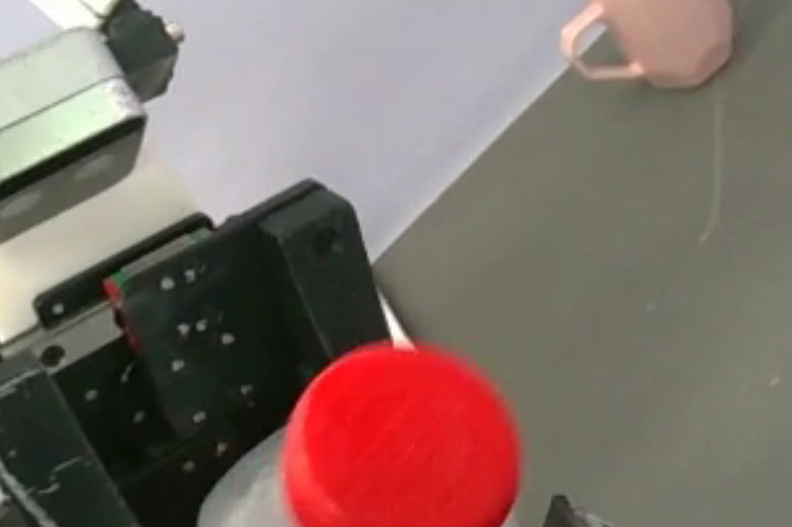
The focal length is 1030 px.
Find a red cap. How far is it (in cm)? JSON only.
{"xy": [399, 431], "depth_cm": 13.4}
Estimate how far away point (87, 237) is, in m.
0.248
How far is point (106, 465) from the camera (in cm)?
26.1
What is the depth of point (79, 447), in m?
0.234
